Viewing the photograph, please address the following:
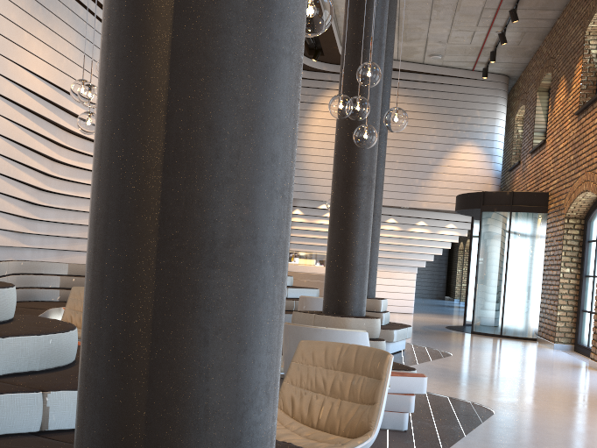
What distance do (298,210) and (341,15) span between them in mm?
5191

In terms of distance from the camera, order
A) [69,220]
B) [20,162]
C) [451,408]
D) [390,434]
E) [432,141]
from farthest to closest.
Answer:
[432,141] → [69,220] → [20,162] → [451,408] → [390,434]

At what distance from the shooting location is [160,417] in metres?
1.25

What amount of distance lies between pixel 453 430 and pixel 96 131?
15.6 feet

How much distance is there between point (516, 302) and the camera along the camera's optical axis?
14.7 metres

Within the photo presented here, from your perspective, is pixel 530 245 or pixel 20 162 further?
pixel 530 245

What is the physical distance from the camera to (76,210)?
10.5 meters

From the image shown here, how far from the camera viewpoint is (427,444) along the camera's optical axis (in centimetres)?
503

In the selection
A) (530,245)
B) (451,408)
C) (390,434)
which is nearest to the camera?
(390,434)

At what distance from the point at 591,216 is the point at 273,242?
12360 mm

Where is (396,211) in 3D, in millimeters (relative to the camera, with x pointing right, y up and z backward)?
(2496, 297, -19858)

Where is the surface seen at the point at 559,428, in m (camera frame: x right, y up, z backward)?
(2.01, -1.57, -5.95)

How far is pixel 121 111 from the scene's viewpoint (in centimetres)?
131

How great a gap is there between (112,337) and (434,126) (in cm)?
1861

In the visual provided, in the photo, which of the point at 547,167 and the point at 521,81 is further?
the point at 521,81

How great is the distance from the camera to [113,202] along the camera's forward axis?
130 centimetres

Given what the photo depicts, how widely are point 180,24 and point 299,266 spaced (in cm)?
1862

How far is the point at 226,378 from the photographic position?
1278mm

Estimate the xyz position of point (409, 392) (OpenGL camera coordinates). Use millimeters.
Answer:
(798, -1213, -5536)

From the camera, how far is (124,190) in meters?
1.29

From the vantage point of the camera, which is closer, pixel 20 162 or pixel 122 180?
pixel 122 180

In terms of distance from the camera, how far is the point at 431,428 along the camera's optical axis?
18.3 feet

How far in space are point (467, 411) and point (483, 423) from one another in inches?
19.5
